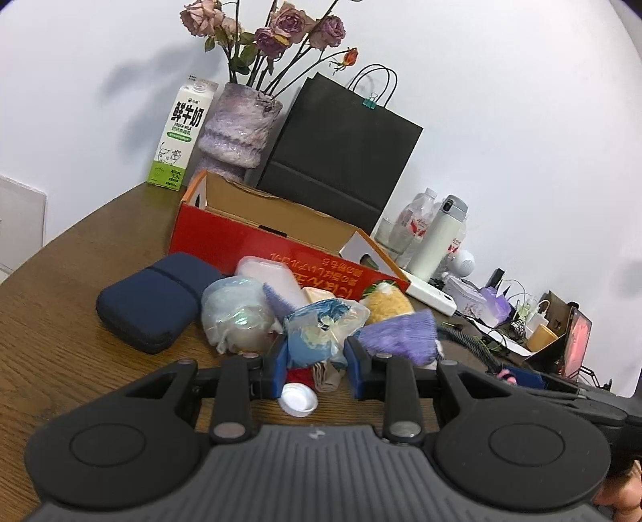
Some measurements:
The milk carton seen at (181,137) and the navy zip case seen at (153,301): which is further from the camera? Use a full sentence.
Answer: Checking the milk carton seen at (181,137) against the navy zip case seen at (153,301), the farther from the camera turns out to be the milk carton.
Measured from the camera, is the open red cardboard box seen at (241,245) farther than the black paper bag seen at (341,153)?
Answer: no
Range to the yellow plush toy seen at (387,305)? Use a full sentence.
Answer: The estimated depth of the yellow plush toy seen at (387,305) from the camera is 32.4 cm.
